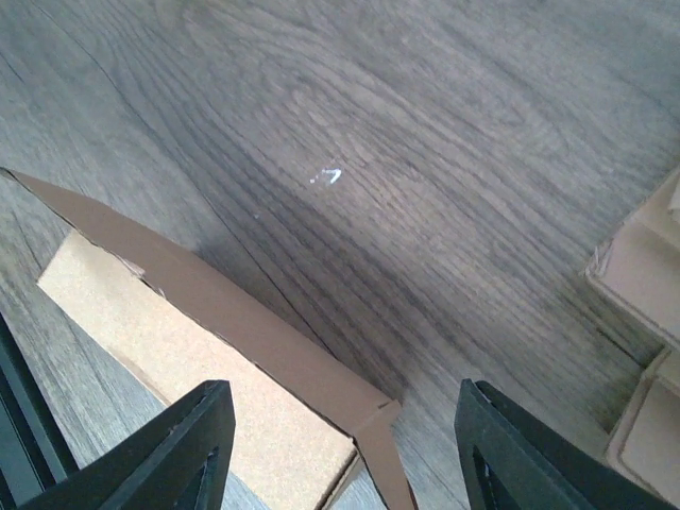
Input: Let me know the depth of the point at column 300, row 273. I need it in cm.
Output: 28 cm from the camera.
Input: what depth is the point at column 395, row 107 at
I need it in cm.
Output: Somewhere near 30 cm.
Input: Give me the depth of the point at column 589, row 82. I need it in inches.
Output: Its depth is about 11 in.
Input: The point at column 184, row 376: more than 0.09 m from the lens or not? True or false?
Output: true
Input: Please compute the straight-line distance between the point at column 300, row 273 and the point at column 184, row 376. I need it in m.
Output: 0.12 m or so.
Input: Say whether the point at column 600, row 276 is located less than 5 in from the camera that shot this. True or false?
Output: false
